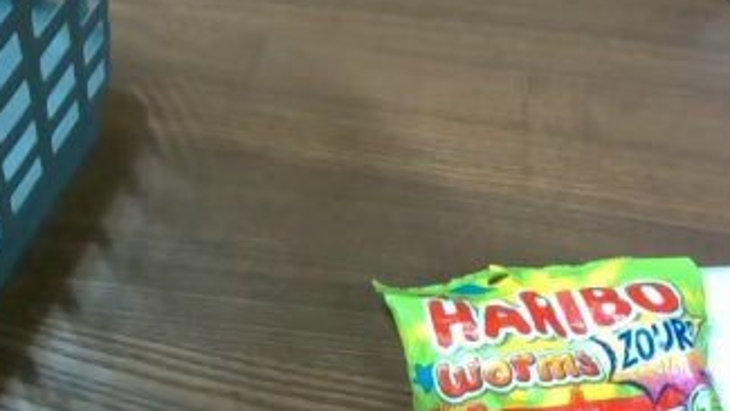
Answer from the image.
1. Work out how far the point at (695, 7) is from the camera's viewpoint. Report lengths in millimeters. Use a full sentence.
The distance between the lens and the point at (695, 7) is 528 mm.
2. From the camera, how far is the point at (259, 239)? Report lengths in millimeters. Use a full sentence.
The point at (259, 239) lies at roughly 362 mm from the camera.
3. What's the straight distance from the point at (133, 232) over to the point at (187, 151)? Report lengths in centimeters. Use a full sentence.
The estimated distance from the point at (187, 151) to the point at (133, 232) is 6.0 cm.
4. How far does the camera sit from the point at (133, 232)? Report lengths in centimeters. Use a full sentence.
The camera is separated from the point at (133, 232) by 35.6 cm.
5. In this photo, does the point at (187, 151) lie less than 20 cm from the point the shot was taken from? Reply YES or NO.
NO.
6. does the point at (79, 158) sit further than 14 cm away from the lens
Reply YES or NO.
YES.
